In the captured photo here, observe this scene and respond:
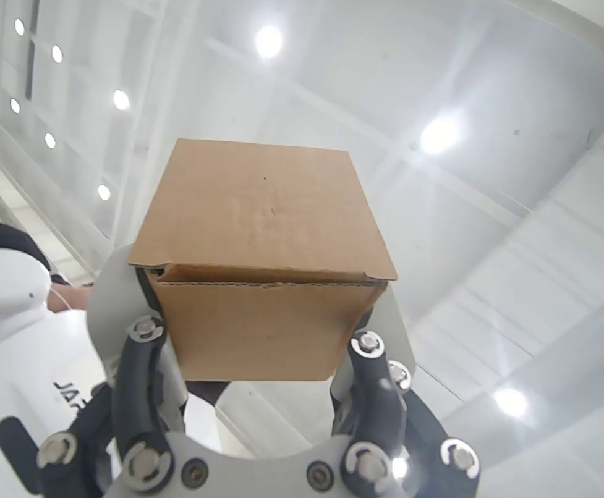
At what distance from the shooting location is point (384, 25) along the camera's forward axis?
16.702 ft

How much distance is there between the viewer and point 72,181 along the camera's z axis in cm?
888.0

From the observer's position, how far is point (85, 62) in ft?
24.159

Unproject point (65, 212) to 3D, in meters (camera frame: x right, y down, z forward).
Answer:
(-7.945, -1.298, 8.840)

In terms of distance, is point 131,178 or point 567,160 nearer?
point 567,160

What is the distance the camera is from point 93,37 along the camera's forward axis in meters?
7.038

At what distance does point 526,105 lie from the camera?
4961 mm

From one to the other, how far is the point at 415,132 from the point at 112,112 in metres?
7.805

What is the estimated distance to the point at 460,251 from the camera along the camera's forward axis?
5961 millimetres

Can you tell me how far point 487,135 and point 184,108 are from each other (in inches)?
255.70

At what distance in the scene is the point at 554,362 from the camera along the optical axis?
530.0 cm

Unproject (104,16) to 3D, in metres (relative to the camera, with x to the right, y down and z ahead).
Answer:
(-4.901, -5.906, 6.764)

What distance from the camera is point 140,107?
744.1cm

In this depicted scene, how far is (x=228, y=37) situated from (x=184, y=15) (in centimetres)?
123.0

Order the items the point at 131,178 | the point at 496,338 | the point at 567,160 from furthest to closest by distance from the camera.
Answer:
the point at 131,178 → the point at 496,338 → the point at 567,160

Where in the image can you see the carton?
(261,285)

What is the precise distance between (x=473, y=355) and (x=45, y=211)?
42.154 feet

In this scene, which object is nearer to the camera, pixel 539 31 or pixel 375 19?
pixel 539 31
